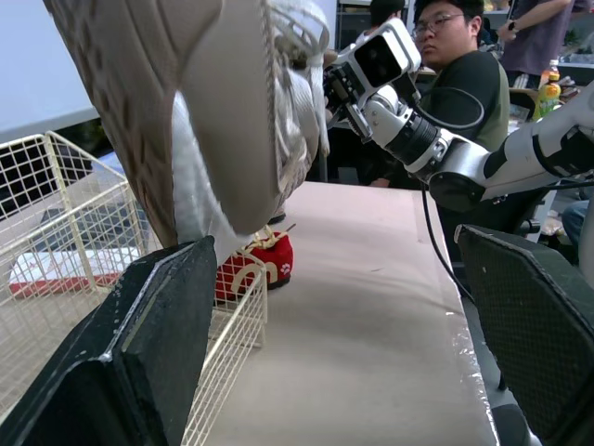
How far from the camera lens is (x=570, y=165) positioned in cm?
33.7

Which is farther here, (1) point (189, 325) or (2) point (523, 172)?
(2) point (523, 172)

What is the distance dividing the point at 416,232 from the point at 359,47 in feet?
1.216

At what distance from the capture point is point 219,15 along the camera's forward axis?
0.263 feet

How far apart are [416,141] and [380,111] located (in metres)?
0.054

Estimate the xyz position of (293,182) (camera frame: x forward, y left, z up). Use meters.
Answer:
(0.153, 0.003, 0.015)

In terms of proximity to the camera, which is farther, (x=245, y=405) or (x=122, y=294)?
(x=245, y=405)

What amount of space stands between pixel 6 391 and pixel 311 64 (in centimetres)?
41.7

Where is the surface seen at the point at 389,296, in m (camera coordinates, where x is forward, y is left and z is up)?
(0.472, -0.114, -0.102)

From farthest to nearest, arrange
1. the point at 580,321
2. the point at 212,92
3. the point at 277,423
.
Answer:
the point at 277,423 > the point at 212,92 > the point at 580,321

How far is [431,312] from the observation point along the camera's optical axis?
44.4 centimetres

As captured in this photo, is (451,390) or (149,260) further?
(451,390)

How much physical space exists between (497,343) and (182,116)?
3.51 inches

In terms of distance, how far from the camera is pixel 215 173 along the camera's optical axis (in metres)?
0.101

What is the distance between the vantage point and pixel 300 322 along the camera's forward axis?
43.3cm

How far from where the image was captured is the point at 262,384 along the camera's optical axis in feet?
1.168

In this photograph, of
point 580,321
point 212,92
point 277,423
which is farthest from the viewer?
point 277,423

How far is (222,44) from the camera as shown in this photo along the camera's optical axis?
0.084 metres

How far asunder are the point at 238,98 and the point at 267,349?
35.0cm

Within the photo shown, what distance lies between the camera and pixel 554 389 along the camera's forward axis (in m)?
0.064

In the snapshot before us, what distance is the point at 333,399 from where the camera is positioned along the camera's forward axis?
1.119 feet

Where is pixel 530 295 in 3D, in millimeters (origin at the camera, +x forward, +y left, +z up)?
(70, -44, -15)

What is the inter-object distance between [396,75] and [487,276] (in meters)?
0.278
